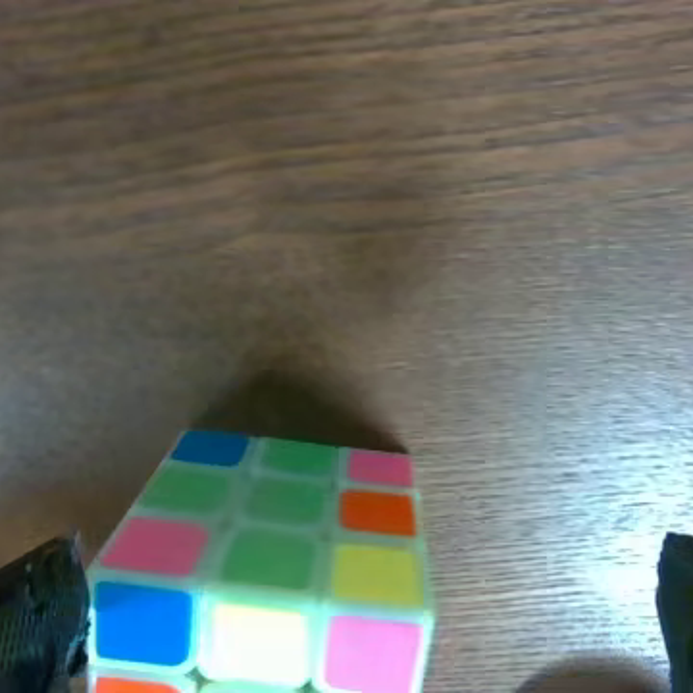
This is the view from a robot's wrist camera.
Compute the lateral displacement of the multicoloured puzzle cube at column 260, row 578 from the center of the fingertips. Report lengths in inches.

0.6 in left.

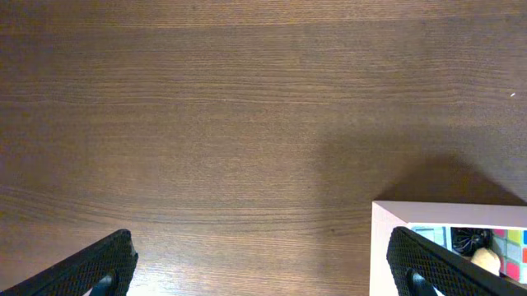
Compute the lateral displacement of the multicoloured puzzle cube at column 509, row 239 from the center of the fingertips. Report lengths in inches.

10.2 in right.

